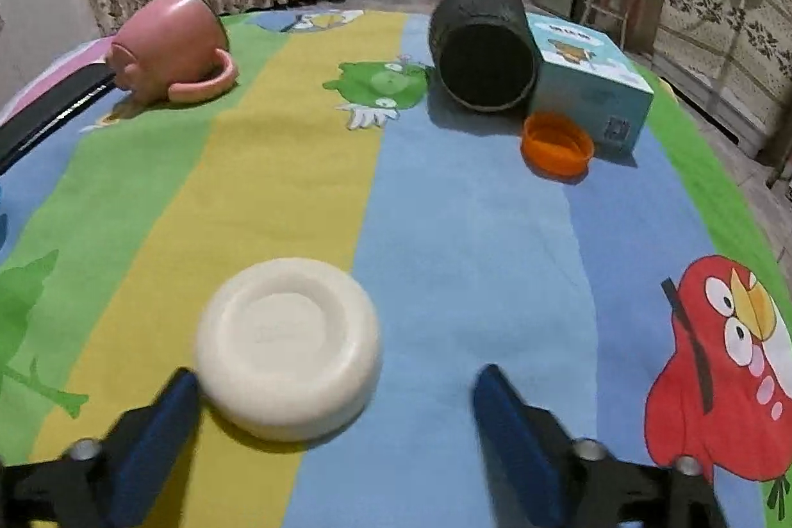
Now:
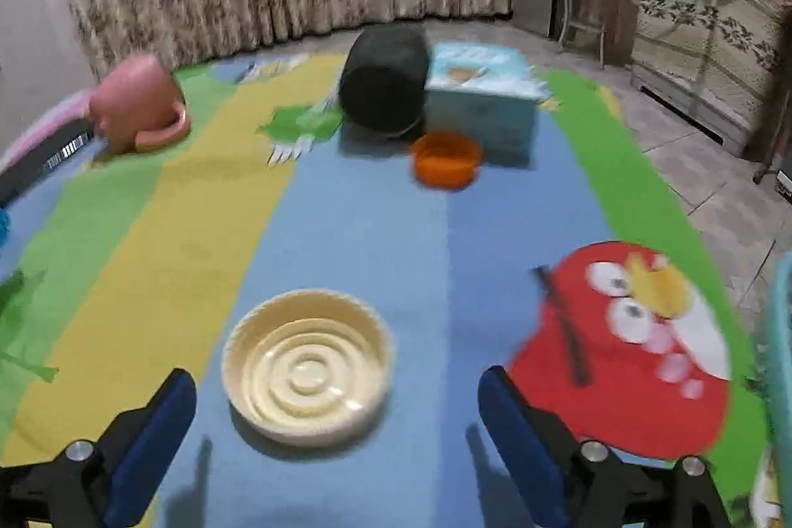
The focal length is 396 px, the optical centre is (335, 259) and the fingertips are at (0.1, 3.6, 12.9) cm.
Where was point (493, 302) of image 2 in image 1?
[634, 318]
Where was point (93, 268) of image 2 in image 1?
[127, 248]
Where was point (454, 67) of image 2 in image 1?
[562, 42]
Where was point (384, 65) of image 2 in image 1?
[497, 25]
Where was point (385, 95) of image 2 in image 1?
[494, 62]
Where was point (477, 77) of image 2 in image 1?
[588, 58]
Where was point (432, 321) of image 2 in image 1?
[576, 338]
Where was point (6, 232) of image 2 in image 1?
out of view
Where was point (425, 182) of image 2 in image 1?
[539, 169]
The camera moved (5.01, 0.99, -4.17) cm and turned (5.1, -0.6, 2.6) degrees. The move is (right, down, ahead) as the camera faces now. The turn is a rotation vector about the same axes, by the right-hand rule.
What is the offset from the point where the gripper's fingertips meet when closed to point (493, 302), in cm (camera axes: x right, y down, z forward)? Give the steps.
Match in image 1: (634, 318)
Lens distortion: too large to triangulate
Depth: about 15.8 cm
Right of the camera: about 6.7 cm
Down from the camera: about 1.8 cm
From the fingertips = (right, down, depth) - fingertips = (6.7, 1.8, 15.8) - (0.1, 3.6, 12.9) = (6.6, -1.8, 2.9) cm
Is that point where the fingertips would close? no
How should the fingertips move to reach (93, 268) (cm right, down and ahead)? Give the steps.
Match in image 1: (127, 248)
Lens distortion: too large to triangulate
Depth: about 20.2 cm
Right of the camera: about -14.3 cm
Down from the camera: about 0.5 cm
From the fingertips = (right, down, depth) - fingertips = (-14.3, 0.5, 20.2) - (0.1, 3.6, 12.9) = (-14.4, -3.1, 7.3) cm
Is that point where the fingertips would close? no
